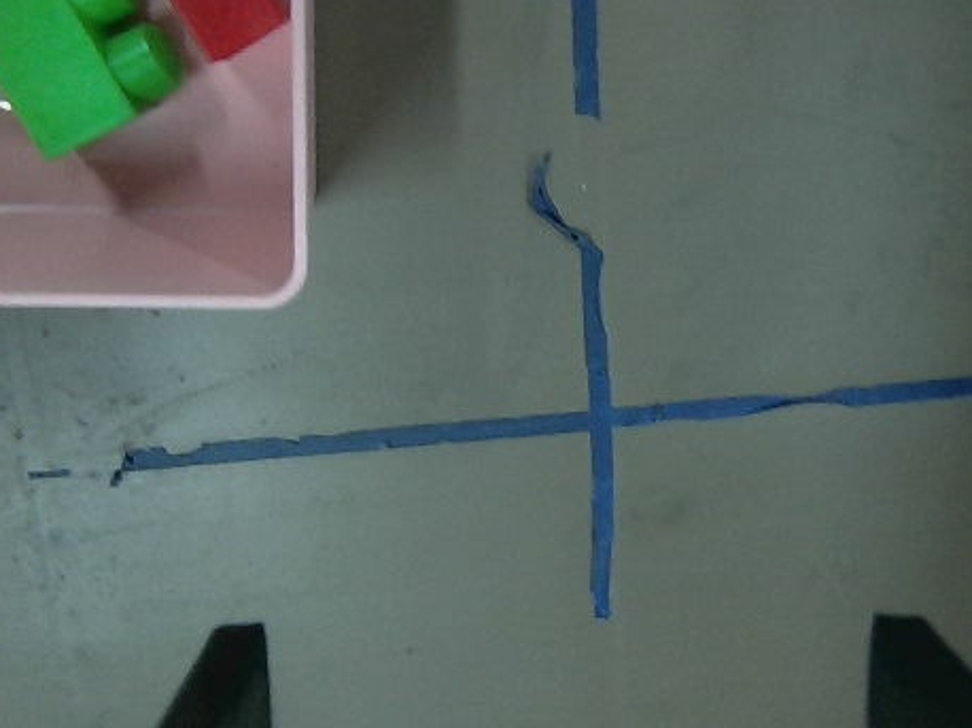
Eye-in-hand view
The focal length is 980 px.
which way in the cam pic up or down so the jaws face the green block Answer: Up.
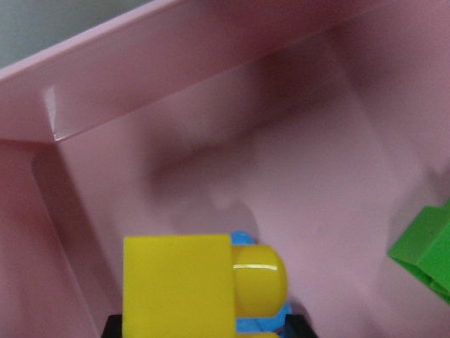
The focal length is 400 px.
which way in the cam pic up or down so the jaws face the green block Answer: Up.
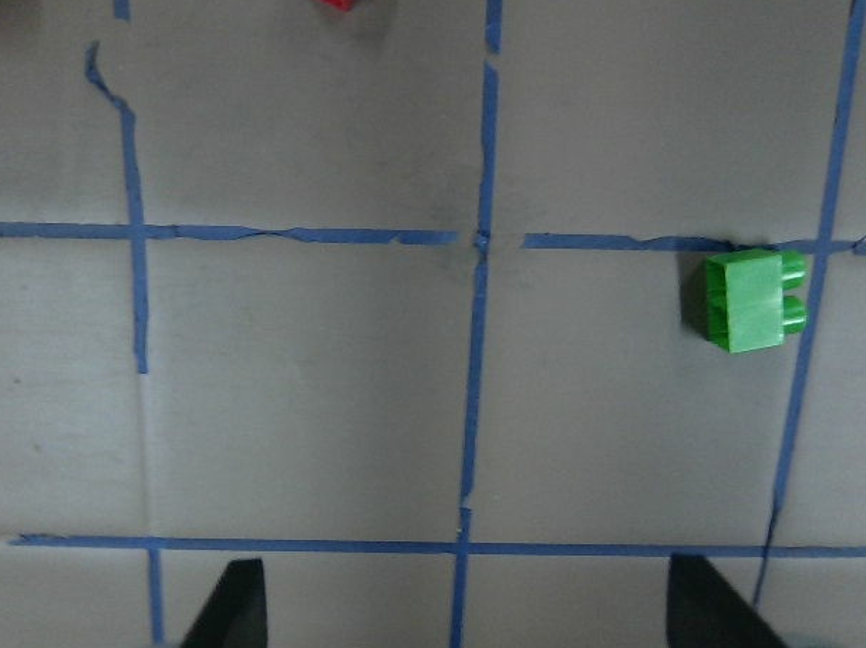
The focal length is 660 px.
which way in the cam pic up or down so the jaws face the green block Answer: Up.
